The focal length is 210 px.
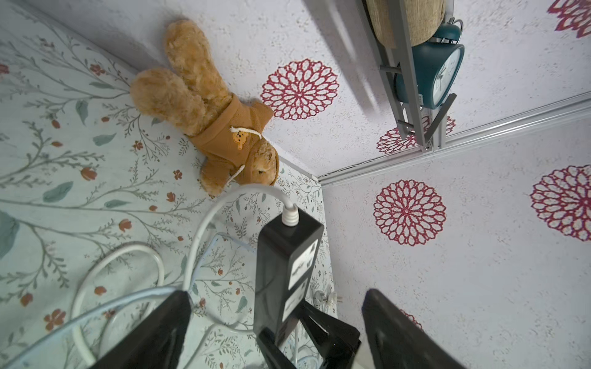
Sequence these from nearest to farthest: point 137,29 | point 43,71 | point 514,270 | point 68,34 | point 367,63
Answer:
point 43,71 < point 68,34 < point 137,29 < point 367,63 < point 514,270

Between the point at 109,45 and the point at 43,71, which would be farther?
the point at 109,45

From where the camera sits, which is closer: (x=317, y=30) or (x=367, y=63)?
(x=317, y=30)

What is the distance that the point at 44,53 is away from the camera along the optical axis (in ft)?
0.815

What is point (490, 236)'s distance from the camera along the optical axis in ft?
1.872

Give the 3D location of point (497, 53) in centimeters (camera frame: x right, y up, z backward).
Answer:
(41.6, 23.2, -39.6)

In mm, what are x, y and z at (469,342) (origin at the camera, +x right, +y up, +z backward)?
(504, -397, -549)

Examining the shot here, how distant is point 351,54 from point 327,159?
1.290ft

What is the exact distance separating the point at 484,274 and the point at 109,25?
0.961m

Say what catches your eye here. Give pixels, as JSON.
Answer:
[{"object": "white cord", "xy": [213, 208]}]

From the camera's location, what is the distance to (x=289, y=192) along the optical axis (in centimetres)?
60.2

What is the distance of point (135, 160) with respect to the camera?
0.985 ft

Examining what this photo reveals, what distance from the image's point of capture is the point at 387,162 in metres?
0.751

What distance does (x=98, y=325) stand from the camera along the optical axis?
0.230 meters

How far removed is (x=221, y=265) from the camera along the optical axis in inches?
14.57

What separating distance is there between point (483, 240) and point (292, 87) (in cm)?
65.6

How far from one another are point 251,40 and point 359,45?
0.621 ft

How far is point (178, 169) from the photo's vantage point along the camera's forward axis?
0.349m
